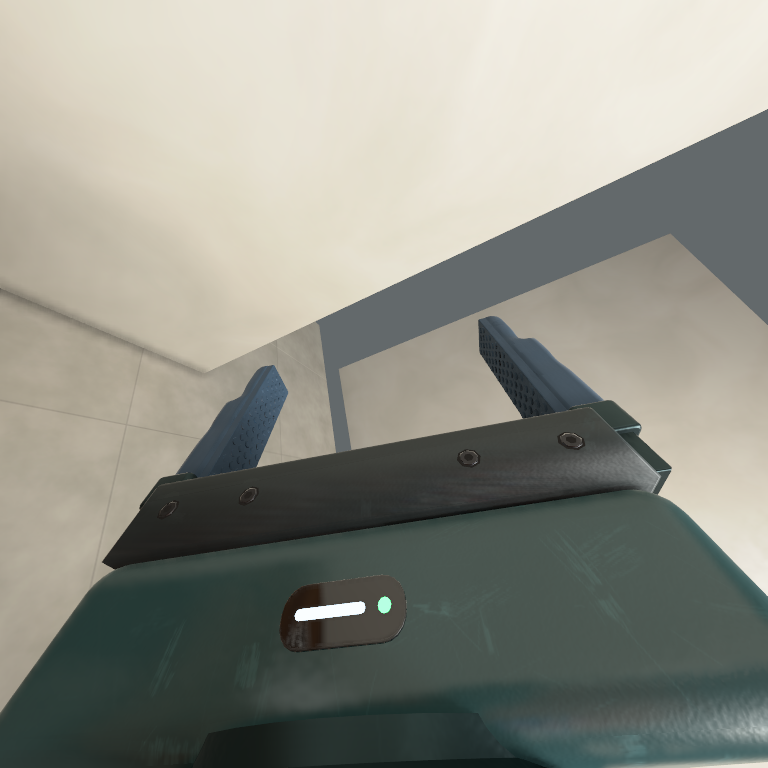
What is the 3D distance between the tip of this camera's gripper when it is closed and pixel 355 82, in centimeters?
55.0

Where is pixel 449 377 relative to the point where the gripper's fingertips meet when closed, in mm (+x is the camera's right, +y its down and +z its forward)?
(443, -29, 1703)

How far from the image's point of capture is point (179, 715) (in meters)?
0.036

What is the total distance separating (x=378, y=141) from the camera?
0.515m

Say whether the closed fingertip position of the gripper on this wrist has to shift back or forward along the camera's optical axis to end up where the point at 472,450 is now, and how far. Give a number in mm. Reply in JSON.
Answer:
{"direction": "back", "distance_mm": 92}

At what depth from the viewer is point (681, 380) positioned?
1393mm

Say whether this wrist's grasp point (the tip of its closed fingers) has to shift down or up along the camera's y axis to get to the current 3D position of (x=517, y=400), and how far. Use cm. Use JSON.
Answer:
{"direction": "down", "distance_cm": 2.1}

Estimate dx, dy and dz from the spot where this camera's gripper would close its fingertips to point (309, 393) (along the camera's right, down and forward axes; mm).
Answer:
(-446, 72, 1520)

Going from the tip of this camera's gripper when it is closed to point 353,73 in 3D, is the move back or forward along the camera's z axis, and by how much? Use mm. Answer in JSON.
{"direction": "forward", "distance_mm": 280}

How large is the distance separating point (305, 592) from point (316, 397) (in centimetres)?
174.0

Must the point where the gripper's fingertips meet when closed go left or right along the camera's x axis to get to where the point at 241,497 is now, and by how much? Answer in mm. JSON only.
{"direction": "left", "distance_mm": 29}

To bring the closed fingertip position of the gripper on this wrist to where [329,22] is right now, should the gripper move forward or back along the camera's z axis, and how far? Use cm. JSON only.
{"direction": "forward", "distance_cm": 23.3}

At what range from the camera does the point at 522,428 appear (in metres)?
0.062

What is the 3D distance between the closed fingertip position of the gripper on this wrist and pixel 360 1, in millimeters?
551

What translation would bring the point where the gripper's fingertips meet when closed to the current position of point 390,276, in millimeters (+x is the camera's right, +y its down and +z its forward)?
(23, -297, 650)

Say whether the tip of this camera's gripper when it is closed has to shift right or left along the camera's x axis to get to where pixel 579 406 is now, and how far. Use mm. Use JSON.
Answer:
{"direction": "right", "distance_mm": 59}

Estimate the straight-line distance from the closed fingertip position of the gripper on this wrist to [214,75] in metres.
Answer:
0.561

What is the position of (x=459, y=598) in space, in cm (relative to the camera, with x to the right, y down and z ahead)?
(1.1, 3.0, 3.9)

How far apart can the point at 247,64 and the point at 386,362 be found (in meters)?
1.721

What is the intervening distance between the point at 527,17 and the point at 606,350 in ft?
5.222
